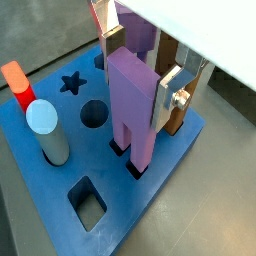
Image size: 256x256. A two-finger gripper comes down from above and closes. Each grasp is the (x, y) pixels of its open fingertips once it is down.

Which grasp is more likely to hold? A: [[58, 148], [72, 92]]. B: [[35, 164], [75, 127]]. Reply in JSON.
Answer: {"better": "B", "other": "finger_hits_object"}

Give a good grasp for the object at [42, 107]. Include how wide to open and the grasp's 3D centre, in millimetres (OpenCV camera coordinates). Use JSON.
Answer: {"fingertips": [[31, 152], [69, 122]], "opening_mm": 51, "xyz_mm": [-91, 7, 193]}

